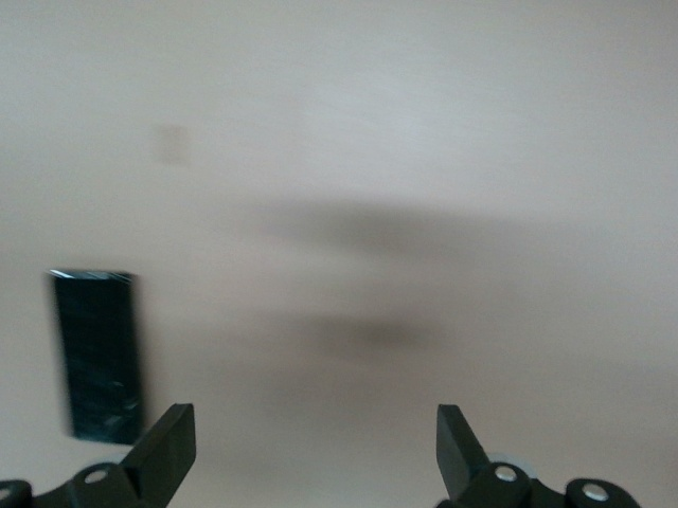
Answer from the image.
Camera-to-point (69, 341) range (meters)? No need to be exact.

Approximately 0.36 meters

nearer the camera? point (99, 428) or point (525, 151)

Point (525, 151)

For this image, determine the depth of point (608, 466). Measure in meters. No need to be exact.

Approximately 0.34 meters

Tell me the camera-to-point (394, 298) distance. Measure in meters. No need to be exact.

Approximately 0.32 meters

